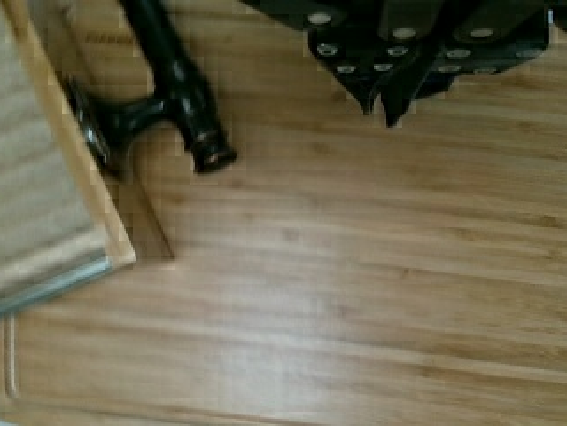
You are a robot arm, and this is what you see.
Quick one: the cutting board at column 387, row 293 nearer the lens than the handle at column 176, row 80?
Nope.

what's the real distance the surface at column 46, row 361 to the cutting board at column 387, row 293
The actual distance between the surface at column 46, row 361 and the cutting board at column 387, row 293 is close to 21.4 centimetres.

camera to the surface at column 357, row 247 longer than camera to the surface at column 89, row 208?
Yep.

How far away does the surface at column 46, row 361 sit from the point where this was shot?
Looking through the camera, the surface at column 46, row 361 is about 33.7 centimetres away.

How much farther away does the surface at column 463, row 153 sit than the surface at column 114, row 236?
The depth gap between the surface at column 114, row 236 and the farther surface at column 463, row 153 is 10.9 centimetres.

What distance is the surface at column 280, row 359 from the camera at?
The surface at column 280, row 359 is at a depth of 33.9 centimetres.

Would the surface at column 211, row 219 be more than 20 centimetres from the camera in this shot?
Yep.

